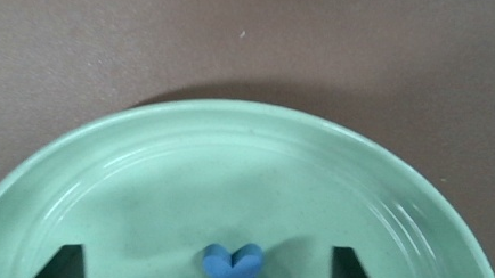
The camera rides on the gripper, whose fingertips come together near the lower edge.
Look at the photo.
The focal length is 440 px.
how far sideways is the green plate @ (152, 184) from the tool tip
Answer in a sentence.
The lateral move that lines the hand up with the green plate @ (152, 184) is 2.0 centimeters left.
